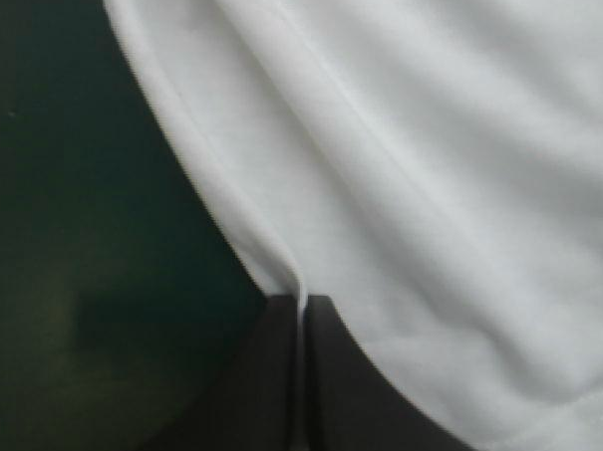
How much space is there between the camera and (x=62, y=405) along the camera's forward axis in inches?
4.68

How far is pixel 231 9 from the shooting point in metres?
0.113

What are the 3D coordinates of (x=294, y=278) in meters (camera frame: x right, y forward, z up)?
(-0.002, 0.119, -0.013)

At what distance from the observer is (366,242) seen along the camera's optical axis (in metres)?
0.122

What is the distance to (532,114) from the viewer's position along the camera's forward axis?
0.121 meters

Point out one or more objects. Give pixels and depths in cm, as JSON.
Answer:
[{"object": "hem", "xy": [283, 268], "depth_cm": 11.9}]

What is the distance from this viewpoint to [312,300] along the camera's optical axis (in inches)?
4.47

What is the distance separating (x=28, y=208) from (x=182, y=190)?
3.5 cm

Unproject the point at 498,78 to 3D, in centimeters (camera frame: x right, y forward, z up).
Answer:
(4.9, 12.1, 3.6)

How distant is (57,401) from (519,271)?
0.382 feet

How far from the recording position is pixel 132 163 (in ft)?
0.375

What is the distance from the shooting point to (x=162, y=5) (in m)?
0.112

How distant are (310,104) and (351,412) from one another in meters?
0.070

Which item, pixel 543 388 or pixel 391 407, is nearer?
pixel 391 407

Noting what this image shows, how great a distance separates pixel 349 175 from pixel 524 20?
0.188 feet

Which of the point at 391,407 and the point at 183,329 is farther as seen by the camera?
the point at 183,329

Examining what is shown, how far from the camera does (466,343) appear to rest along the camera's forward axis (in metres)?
0.125
